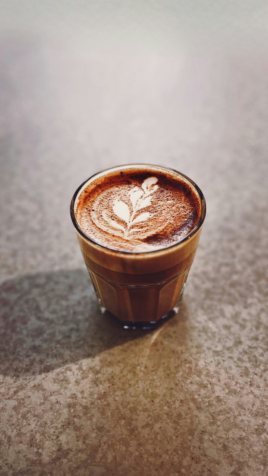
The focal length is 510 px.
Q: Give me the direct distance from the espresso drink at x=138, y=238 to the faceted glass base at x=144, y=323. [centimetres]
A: 6.5 centimetres.
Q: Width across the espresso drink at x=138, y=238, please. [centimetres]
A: 7.1 centimetres.
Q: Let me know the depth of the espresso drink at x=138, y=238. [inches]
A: 11.4 inches.
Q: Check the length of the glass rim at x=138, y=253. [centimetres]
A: 7.7 centimetres.
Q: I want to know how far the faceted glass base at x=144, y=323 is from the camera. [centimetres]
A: 32.4 centimetres.
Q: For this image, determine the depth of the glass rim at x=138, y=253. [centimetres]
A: 26.8 centimetres.
